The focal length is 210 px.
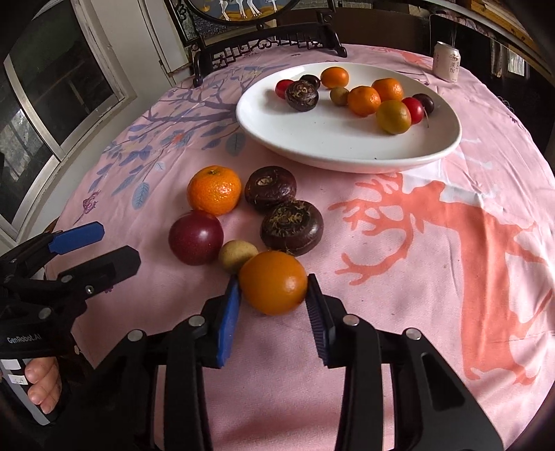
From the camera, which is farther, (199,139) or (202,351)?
(199,139)

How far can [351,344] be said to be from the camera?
6.8 cm

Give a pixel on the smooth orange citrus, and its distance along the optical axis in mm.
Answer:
[273,282], 103 mm

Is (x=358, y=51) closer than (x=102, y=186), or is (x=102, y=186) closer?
(x=102, y=186)

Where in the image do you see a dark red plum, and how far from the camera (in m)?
[196,238], 0.130 m

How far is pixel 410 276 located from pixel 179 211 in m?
0.196

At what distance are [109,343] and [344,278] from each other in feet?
0.654

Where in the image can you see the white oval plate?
(312, 153)

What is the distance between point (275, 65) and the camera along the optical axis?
1.208 ft

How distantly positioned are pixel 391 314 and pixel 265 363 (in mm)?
81

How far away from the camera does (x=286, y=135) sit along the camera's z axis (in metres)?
0.203

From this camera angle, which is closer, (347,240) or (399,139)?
(347,240)

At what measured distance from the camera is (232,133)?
240 mm

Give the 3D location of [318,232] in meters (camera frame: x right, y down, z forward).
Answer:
(0.027, 0.003, 0.129)

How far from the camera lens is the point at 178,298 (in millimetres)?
139

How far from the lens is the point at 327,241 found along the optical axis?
14.2cm

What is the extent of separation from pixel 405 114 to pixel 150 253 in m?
0.270

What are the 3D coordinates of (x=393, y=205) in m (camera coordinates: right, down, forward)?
(0.092, -0.017, 0.146)

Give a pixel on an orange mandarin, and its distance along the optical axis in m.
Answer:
(214, 190), 0.150 m

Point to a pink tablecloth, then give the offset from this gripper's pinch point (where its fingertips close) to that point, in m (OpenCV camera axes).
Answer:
[399, 312], offset (0.075, 0.016, -0.023)

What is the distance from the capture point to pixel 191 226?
0.434ft

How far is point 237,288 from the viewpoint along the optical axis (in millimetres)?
110
